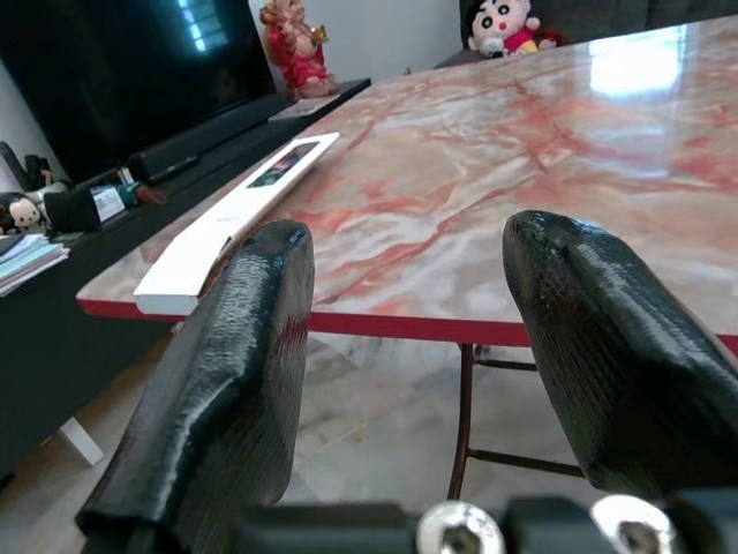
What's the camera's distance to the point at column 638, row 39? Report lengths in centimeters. About 82.0 centimeters
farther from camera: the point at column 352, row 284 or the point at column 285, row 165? The point at column 285, row 165
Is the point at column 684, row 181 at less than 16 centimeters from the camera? No
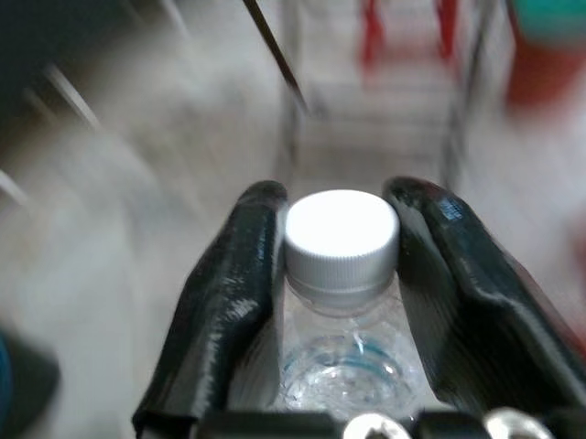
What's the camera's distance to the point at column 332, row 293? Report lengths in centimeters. About 7.7 centimeters
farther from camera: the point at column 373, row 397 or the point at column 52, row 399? The point at column 52, row 399
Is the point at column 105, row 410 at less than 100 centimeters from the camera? Yes
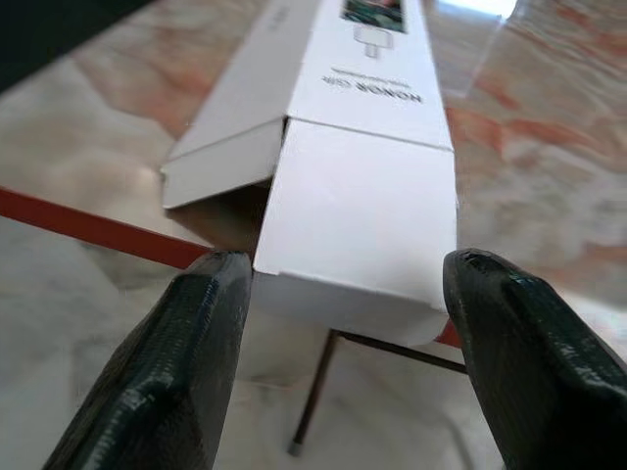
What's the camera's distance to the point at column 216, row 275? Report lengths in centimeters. About 7.8 centimeters
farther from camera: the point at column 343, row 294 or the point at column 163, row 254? The point at column 163, row 254
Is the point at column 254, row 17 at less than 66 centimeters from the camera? Yes
